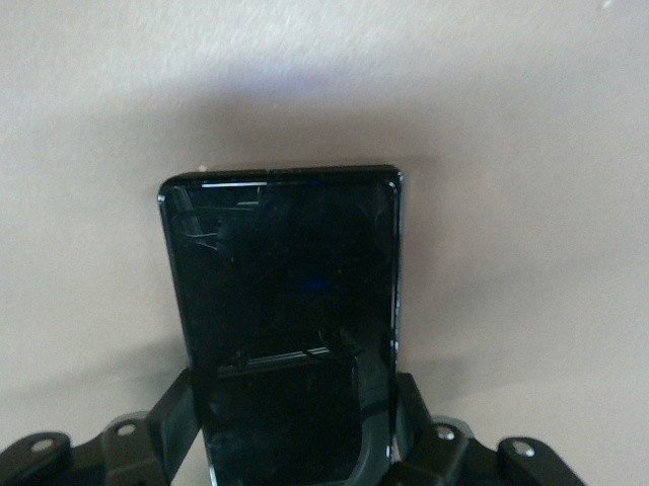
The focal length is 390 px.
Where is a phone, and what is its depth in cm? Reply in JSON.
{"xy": [285, 255], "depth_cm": 11.4}
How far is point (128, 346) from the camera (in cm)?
14.3
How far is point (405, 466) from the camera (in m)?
0.090
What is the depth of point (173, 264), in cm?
11.5
